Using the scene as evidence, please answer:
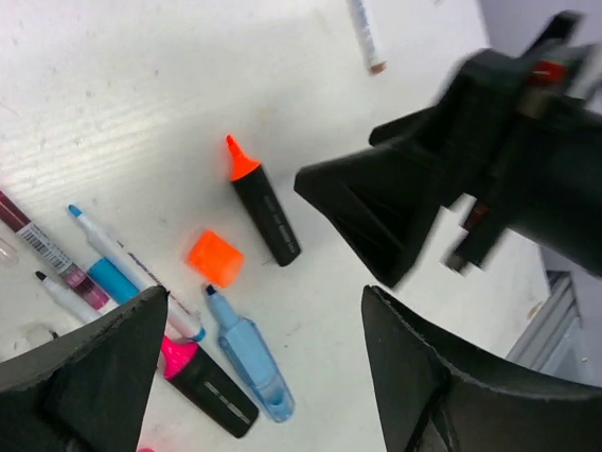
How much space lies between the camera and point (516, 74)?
0.125 m

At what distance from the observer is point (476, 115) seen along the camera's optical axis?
4.98 inches

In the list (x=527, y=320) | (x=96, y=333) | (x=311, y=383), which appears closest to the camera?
(x=96, y=333)

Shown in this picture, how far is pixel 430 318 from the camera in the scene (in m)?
0.418

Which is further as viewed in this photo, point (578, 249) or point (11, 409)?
point (578, 249)

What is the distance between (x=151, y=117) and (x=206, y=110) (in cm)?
3.8

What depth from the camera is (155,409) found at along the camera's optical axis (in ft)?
0.823

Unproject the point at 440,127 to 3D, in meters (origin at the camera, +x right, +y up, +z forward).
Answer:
(0.048, 0.034, 0.142)

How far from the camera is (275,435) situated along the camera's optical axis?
0.303m

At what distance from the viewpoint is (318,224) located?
332 millimetres

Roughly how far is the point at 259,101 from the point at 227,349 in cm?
17.6

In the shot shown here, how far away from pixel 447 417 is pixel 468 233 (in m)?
0.110

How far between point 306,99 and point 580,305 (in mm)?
558

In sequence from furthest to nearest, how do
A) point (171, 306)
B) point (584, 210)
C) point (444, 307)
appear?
1. point (444, 307)
2. point (171, 306)
3. point (584, 210)

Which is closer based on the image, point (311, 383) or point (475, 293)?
point (311, 383)

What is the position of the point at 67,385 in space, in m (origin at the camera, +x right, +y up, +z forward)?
(-0.044, -0.030, 0.076)

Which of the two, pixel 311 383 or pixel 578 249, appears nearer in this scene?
pixel 578 249

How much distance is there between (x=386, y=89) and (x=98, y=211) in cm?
27.5

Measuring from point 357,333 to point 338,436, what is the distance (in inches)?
3.34

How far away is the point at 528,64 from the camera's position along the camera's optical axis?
134 mm

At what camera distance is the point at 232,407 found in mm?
269

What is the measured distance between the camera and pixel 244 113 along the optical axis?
293 mm

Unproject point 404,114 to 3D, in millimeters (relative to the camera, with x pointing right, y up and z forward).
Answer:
(100, 108, 400)
